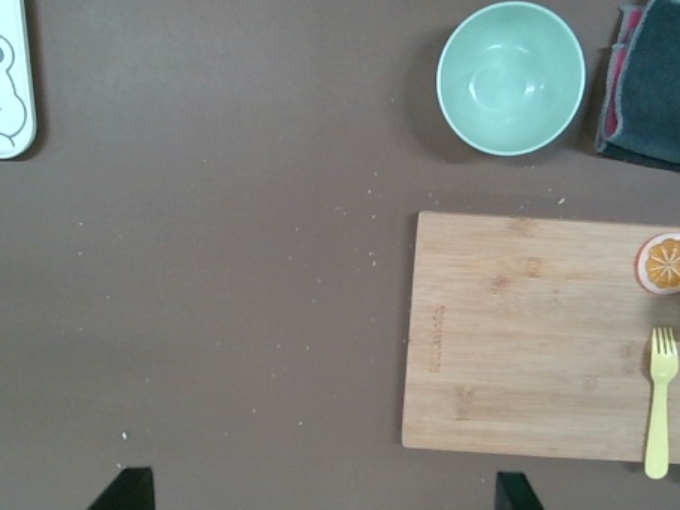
> From the wrist camera, does the wooden cutting board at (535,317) show up left or right of the gripper?
right
> How far does the hand need to go straight ahead to be even with the wooden cutting board? Answer in cm.
38.4 cm
